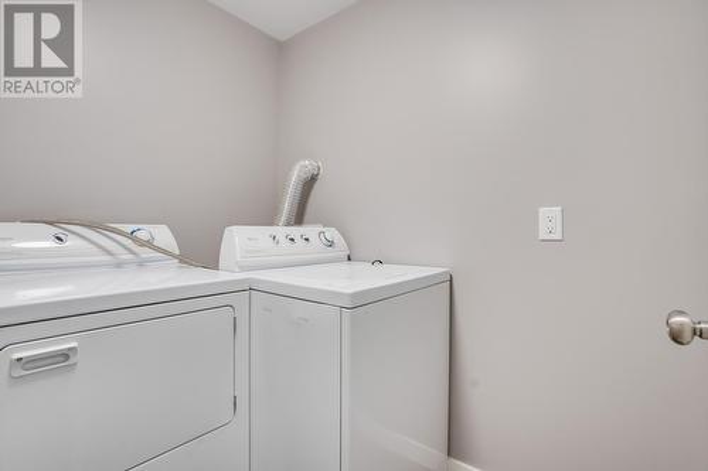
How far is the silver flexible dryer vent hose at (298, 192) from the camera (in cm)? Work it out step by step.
Edge pixels: (310, 159), (286, 226)
Actual span: about 37.5 cm
Span in the image = sqrt((310 - 286)^2 + (226 - 159)^2) = 71 px
Focal length: about 350 px
Distance = focal length * actual span / span in the image = 350 * 37.5 / 71 = 184.9 cm
